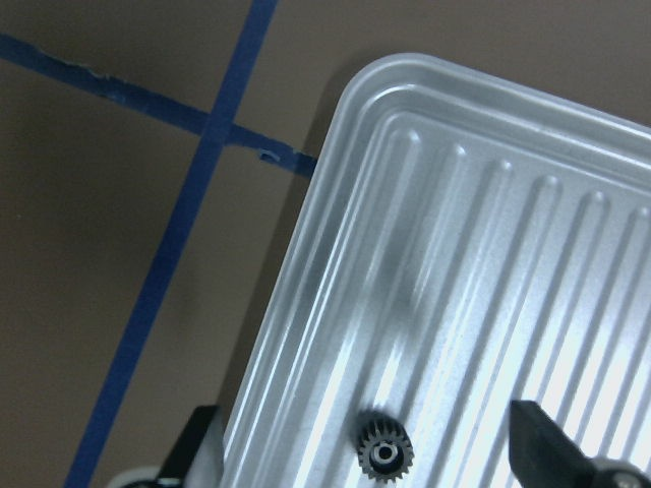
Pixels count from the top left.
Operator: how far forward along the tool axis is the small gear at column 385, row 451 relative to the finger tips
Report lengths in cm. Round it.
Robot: 2
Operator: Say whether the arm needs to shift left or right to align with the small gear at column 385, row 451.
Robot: right
